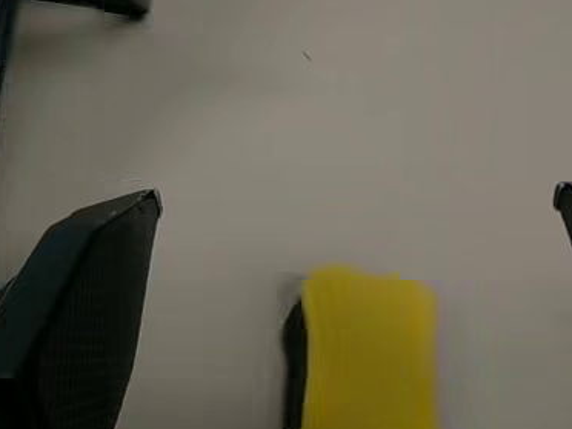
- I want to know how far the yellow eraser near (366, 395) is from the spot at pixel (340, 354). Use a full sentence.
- Measured point to point, the yellow eraser near (366, 395) and the spot at pixel (340, 354) are 1.2 centimetres apart.
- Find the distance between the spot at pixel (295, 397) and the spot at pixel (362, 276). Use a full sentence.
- The real-world distance between the spot at pixel (295, 397) and the spot at pixel (362, 276) is approximately 4.0 centimetres.
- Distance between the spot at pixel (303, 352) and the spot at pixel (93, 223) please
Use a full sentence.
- Measured in 3D, the distance from the spot at pixel (303, 352) to the spot at pixel (93, 223) is 10.0 centimetres.
